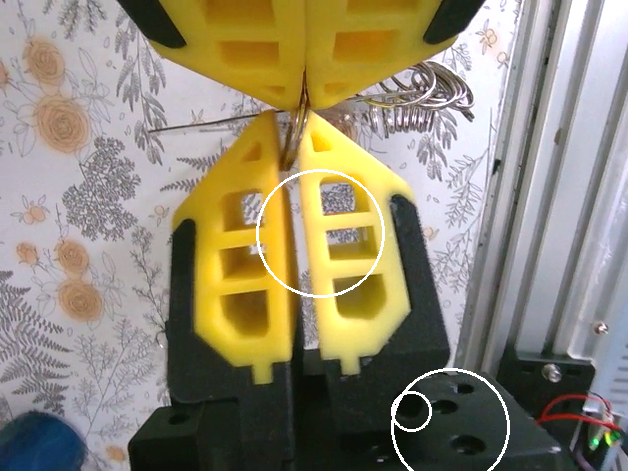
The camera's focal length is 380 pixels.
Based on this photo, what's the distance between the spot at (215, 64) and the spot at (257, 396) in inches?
about 2.6 inches

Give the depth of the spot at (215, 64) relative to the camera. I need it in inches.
about 2.7 inches

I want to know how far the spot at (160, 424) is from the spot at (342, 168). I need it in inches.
about 3.2 inches

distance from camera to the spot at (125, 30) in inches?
about 9.9 inches

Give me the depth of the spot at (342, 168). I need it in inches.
about 3.5 inches

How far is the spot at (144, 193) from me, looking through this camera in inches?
about 11.4 inches

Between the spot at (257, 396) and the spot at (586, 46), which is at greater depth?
the spot at (586, 46)

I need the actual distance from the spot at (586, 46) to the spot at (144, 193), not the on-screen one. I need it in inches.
about 12.3 inches

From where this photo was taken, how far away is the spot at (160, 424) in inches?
about 3.9 inches

